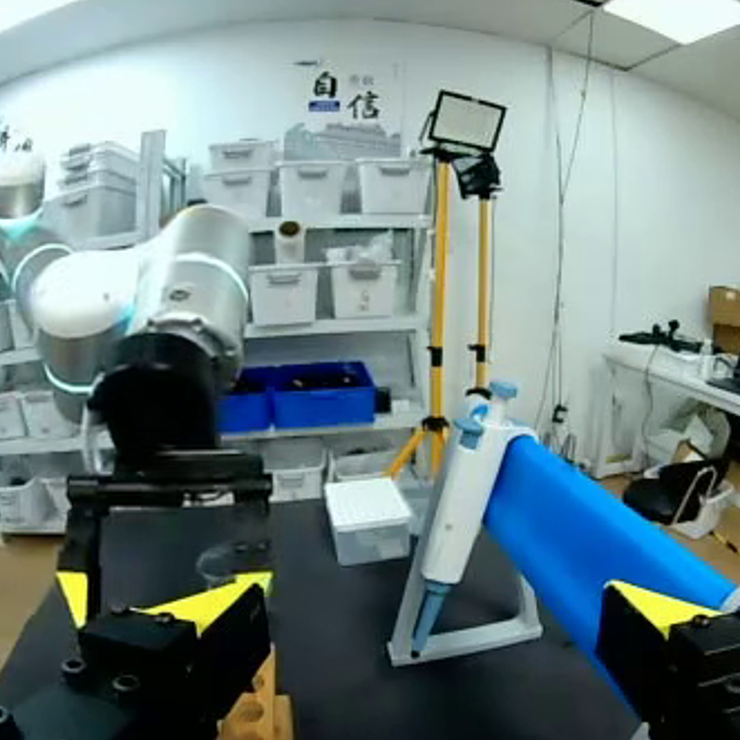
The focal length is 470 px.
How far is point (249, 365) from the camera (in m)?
2.27
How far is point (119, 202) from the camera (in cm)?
152.5
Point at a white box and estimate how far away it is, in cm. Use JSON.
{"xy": [372, 519], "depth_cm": 60.3}
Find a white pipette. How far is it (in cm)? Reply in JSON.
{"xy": [461, 499], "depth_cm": 30.3}
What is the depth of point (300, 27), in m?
1.77
